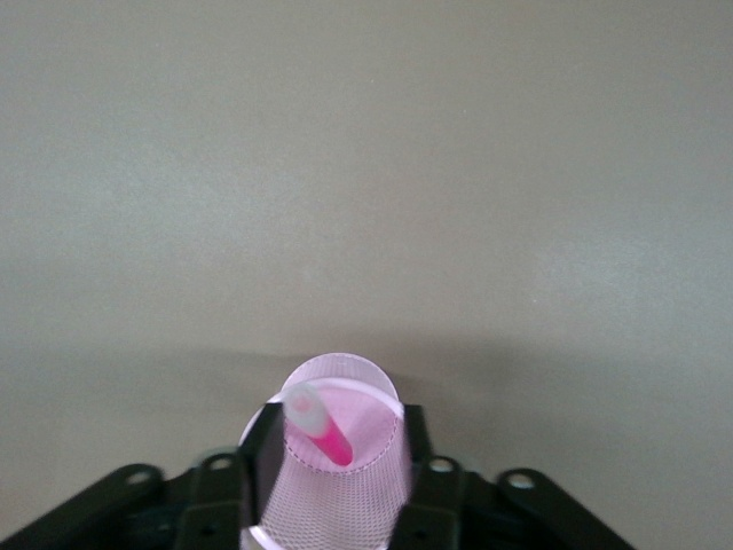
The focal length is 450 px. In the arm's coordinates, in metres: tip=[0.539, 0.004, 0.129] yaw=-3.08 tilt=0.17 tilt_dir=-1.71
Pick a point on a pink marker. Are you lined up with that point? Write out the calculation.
Pink marker: at (306, 411)
Spot straight below the gripper: (348, 391)
Offset right in the image ≈ -0.018 m
Offset up in the image ≈ 0.004 m
Image right, in the arm's axes = (cos(yaw), sin(yaw)) = (cos(-3.08), sin(-3.08)) = (-0.998, -0.062)
Image up, in the arm's axes = (-sin(yaw), cos(yaw)) = (0.062, -0.998)
Move = offset right × image right + offset up × image up = -0.018 × (-0.998, -0.062) + 0.004 × (0.062, -0.998) = (0.018, -0.003) m
Goal = tip + move = (0.539, 0.004) + (0.018, -0.003) = (0.557, 0.001) m
Distance to move = √(0.018² + (-0.003)²) = 0.018 m
Lined up (within 0.02 m)? 0.018 < 0.02, so yes
